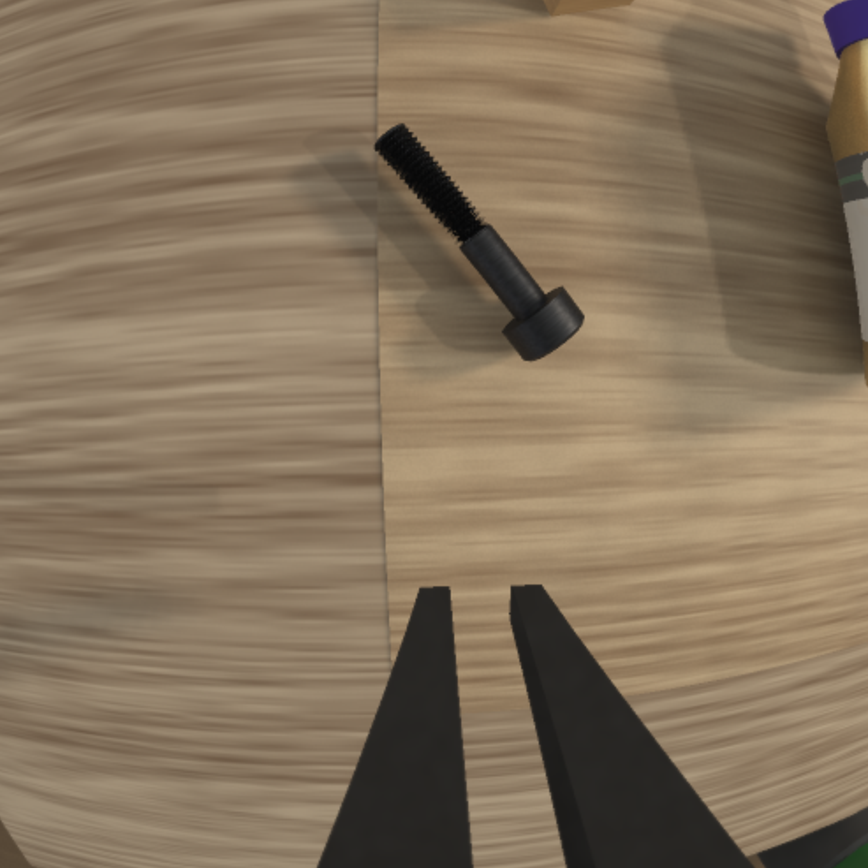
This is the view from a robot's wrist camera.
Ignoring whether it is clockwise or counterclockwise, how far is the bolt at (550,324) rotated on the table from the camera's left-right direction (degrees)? 51°
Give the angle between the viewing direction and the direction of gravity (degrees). 13°
